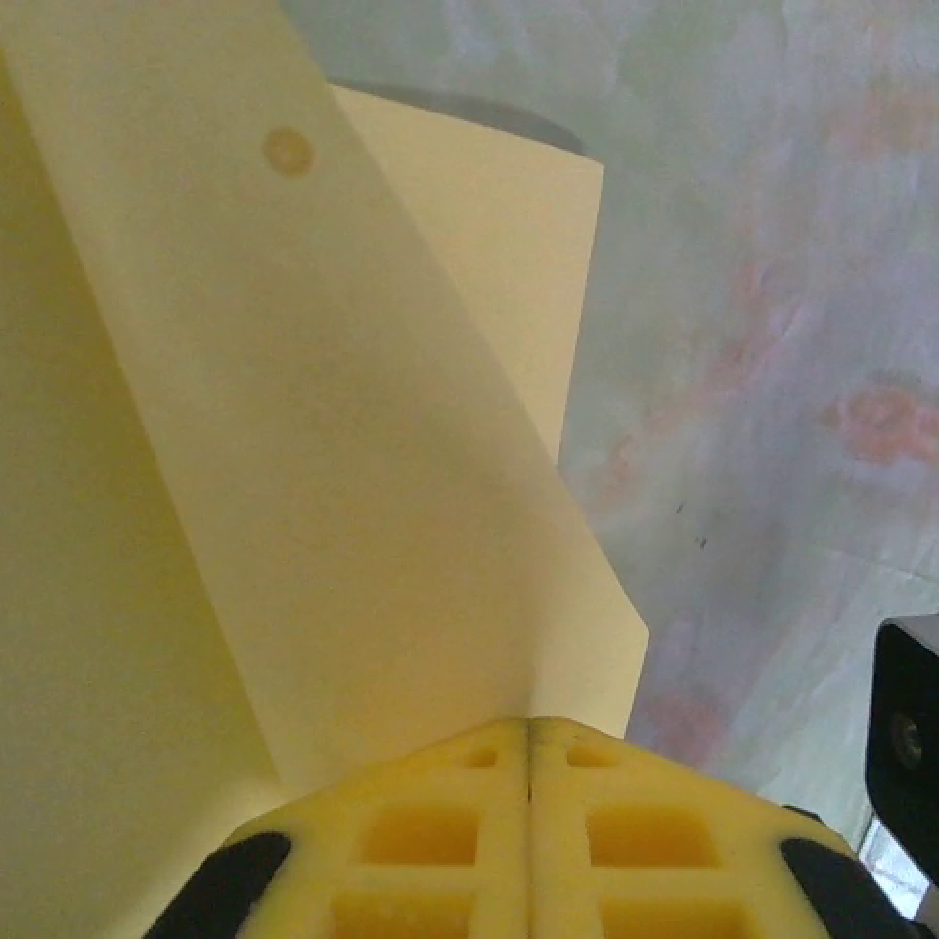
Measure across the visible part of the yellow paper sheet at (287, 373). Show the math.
Actual size ~ 3.5 cm
Opposite edges: (146, 429), (463, 305)
Size in the image = sqrt((463 - 146)**2 + (429 - 305)**2) = 340 px
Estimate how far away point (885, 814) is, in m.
0.156
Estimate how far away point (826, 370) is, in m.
0.195
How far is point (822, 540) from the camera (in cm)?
22.8
